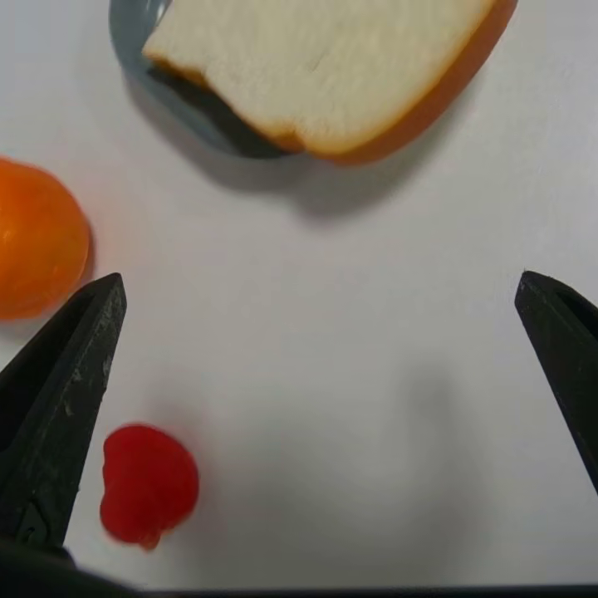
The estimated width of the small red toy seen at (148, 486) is 4.2cm.
